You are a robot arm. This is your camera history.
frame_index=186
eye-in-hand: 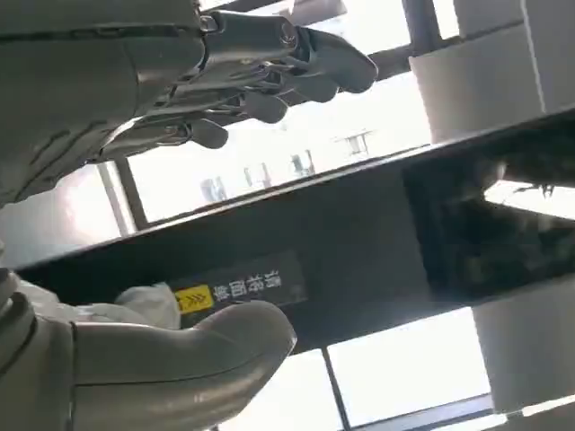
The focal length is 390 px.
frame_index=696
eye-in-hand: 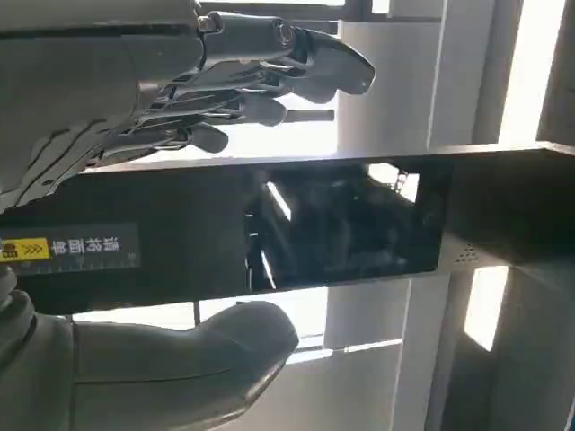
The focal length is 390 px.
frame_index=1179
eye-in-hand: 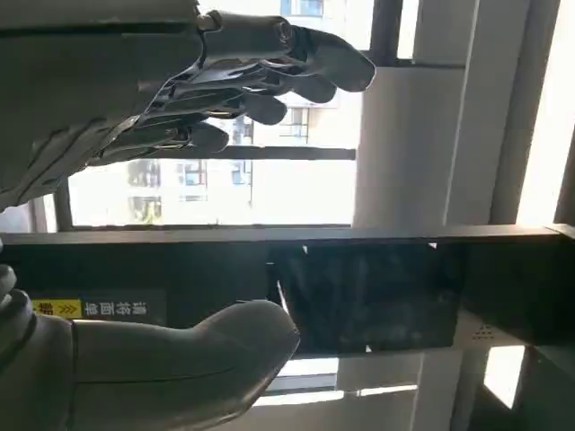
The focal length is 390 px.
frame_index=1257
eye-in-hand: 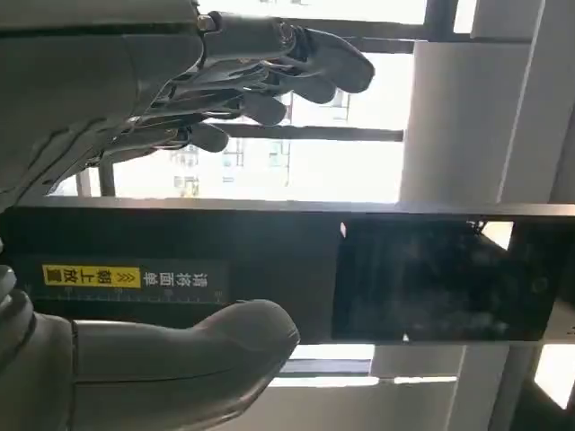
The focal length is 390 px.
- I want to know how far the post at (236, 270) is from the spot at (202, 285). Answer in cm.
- 3.3 centimetres
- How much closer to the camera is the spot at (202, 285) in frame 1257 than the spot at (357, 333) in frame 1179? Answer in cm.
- 7.5 centimetres
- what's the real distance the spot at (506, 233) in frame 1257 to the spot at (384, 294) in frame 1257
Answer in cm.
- 13.0 centimetres
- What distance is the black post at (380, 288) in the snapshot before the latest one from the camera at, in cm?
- 41.0 centimetres
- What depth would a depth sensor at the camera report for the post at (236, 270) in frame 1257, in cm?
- 34.1 centimetres
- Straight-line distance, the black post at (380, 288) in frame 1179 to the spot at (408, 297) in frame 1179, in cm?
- 3.5 centimetres
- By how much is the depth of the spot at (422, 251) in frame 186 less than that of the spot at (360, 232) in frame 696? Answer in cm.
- 9.0 centimetres
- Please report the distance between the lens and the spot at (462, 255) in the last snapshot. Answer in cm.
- 37.6 centimetres
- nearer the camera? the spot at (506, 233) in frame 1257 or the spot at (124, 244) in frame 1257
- The spot at (124, 244) in frame 1257
